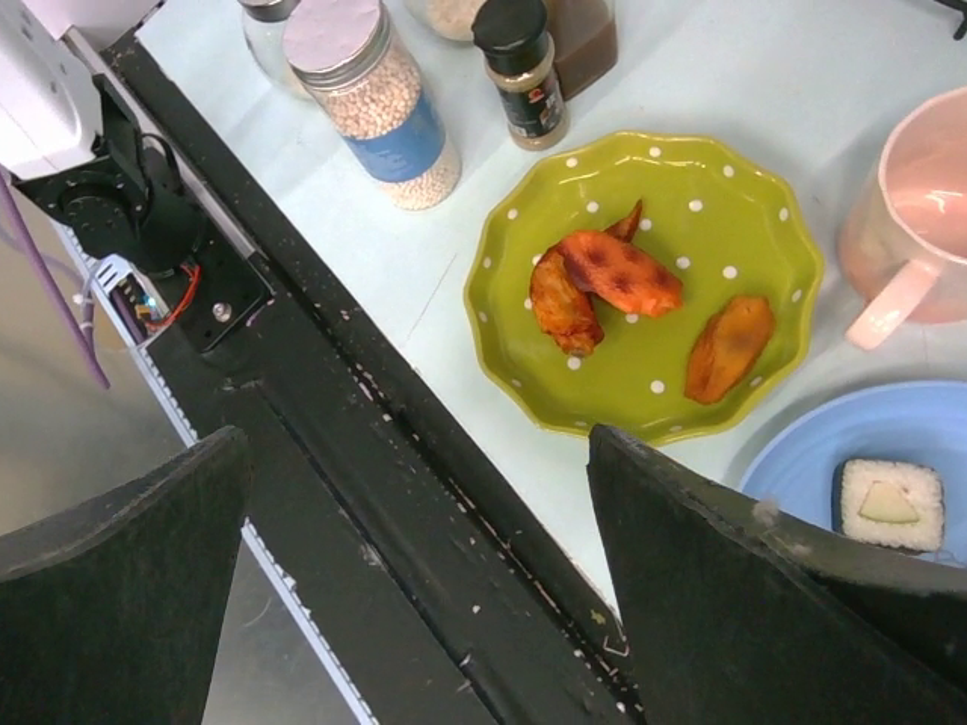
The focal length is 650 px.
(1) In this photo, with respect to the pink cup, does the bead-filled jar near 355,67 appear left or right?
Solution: left
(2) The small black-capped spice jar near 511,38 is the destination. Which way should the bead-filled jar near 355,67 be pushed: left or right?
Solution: right
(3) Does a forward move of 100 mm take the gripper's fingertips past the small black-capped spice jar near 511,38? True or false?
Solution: false
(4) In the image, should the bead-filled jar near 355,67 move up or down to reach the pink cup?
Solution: down
